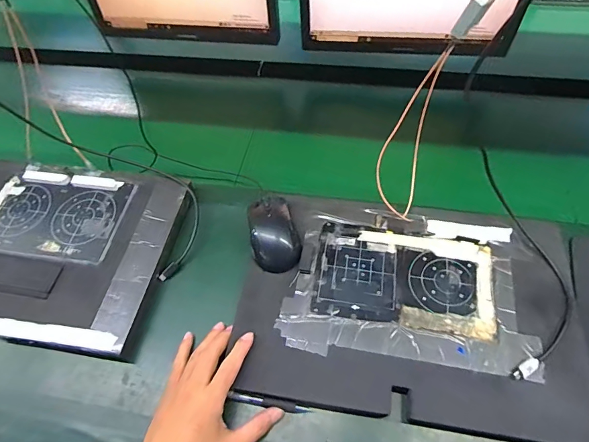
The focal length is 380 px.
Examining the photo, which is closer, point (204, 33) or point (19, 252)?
point (19, 252)

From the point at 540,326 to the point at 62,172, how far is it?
67.2 centimetres

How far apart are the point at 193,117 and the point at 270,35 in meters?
0.321

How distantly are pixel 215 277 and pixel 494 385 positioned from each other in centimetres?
35.2

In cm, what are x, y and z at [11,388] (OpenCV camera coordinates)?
(-32.5, 19.2, 44.1)

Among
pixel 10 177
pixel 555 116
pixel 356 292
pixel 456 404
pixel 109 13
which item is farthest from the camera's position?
pixel 109 13

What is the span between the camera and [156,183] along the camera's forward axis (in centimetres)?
56.8

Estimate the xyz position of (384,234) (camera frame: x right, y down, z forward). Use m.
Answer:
(0.119, 0.017, 0.506)

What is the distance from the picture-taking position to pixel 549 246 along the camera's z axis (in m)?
0.482

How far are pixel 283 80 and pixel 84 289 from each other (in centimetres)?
60.2

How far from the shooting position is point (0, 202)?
1.811 feet

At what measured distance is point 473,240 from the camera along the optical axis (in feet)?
1.610

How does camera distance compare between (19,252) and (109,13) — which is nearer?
(19,252)

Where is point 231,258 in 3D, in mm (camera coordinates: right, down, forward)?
(-87, 53, 535)

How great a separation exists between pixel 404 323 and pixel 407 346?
0.026 metres

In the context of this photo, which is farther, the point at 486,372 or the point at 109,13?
the point at 109,13

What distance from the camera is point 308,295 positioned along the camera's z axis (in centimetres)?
46.7

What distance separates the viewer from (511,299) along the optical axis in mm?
451

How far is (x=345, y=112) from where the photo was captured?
84.2cm

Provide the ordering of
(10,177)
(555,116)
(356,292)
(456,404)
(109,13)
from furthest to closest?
(109,13) > (555,116) > (10,177) > (356,292) > (456,404)

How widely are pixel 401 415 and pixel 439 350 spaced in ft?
0.264

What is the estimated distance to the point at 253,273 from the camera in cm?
48.6

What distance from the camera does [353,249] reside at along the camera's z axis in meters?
0.497
